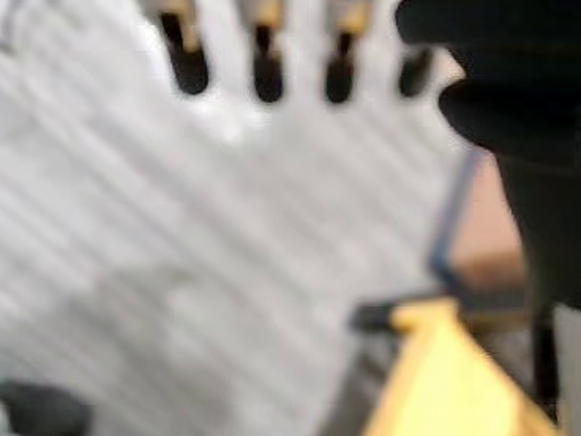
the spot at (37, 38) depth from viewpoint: 0.590 metres
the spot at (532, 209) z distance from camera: 0.061 metres
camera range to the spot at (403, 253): 0.800 metres
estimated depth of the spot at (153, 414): 0.577 metres
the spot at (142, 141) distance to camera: 0.630 metres
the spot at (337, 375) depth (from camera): 0.697 metres
